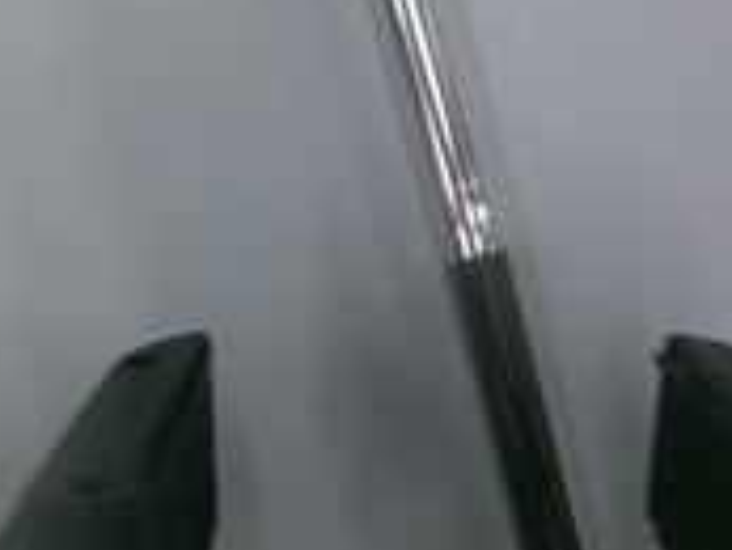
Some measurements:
When the surface at (624, 2) and the surface at (167, 450) are compared by camera distance, the farther is the surface at (624, 2).
The z-distance from the camera to the silver ferrule at pixel (433, 95) is 12.1cm.
In camera coordinates, the surface at (687, 272) has a depth of 12.1cm.
From the viewpoint of this photo, the surface at (721, 281) is 12.1cm away.
The range from the camera to the surface at (717, 103) is 11.9cm.
The depth at the surface at (86, 298) is 12.7cm.
